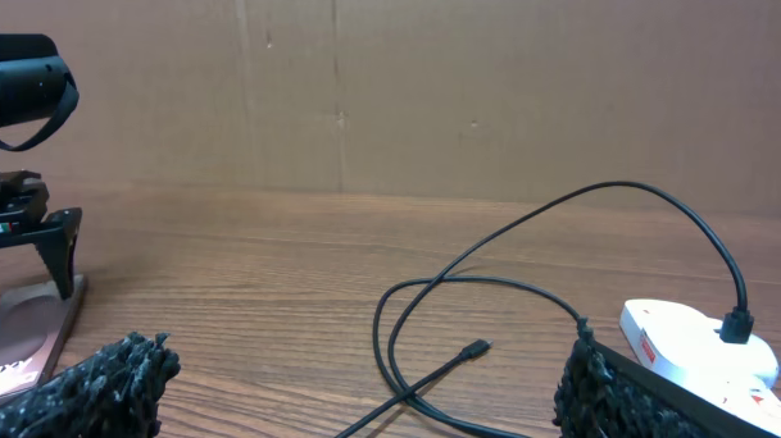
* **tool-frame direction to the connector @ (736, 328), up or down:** Down.
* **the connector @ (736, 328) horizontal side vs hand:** Right.
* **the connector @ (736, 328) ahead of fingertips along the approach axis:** 13.7 cm.
